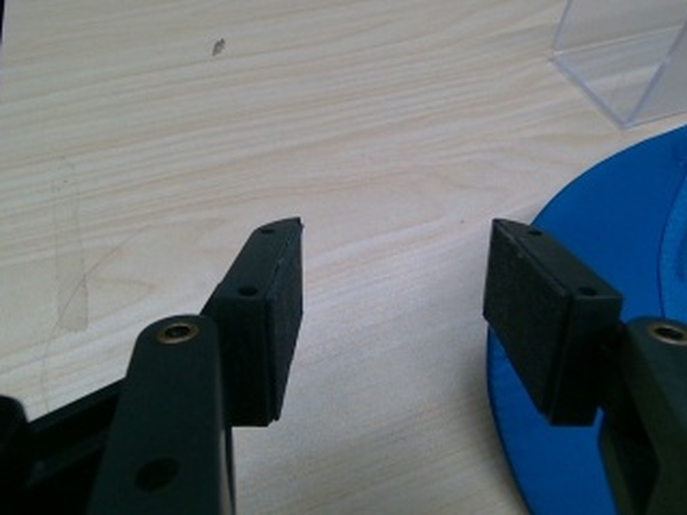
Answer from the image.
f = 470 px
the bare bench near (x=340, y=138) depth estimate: 0.215 m
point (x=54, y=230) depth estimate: 0.186 m
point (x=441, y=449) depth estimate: 0.137 m
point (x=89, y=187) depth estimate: 0.199 m
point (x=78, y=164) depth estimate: 0.207 m
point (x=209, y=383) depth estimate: 0.062 m
